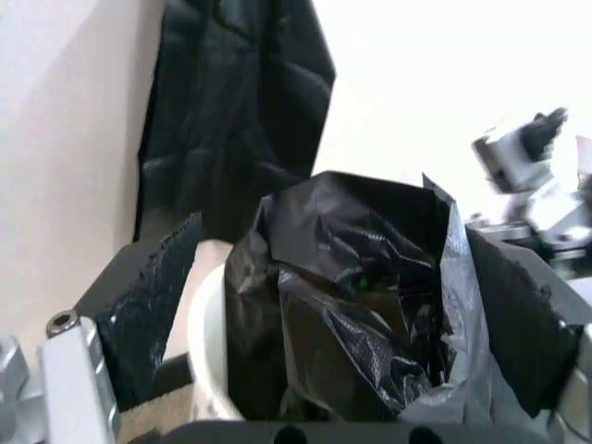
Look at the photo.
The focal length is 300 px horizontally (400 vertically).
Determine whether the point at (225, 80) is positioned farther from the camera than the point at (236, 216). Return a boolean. False
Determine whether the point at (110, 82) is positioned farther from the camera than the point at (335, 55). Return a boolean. False
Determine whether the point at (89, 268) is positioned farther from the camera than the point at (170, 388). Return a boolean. False
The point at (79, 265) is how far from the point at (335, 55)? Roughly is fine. 0.47 m
